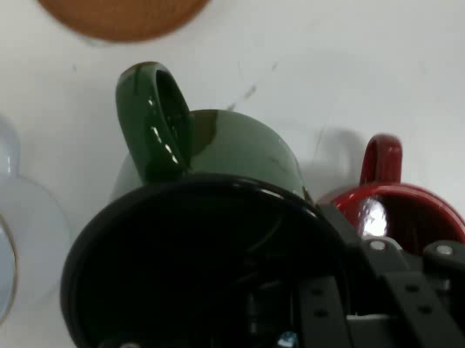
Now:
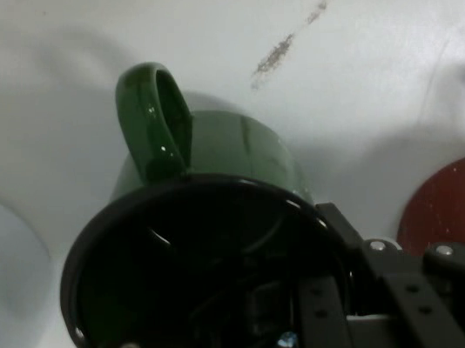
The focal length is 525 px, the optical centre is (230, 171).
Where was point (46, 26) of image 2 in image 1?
[93, 89]
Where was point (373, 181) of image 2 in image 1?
hidden
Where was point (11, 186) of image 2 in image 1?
[56, 183]
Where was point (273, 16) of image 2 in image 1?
[225, 92]
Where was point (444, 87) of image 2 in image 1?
[328, 142]
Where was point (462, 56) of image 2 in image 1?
[339, 123]
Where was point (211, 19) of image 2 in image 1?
[188, 91]
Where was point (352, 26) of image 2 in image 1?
[271, 101]
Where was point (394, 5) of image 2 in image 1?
[297, 91]
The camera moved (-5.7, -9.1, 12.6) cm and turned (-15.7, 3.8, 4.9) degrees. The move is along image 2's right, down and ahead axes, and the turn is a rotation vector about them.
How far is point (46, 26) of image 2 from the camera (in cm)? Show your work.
Match in image 1: (93, 89)
Lens distortion: small
Without the rotation = (93, 89) rotated by (15.7, -3.8, -4.9) degrees = (28, -57)
Shift in y = -57 - 26 = -83 px
Pixels from centre = -57 - 171 = -228 px
Depth = (focal length · move down - pixels from centre · move ahead) / shift = (525 · (-9.1) - (-228) · 12.6) / (-83) = (-4777.5 - (-2872.8)) / (-83) = -1904.7 / (-83) = 22.9 cm
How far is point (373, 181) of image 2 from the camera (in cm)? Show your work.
Match in image 1: hidden, so can't triangulate
Depth ≈ 25.1 cm
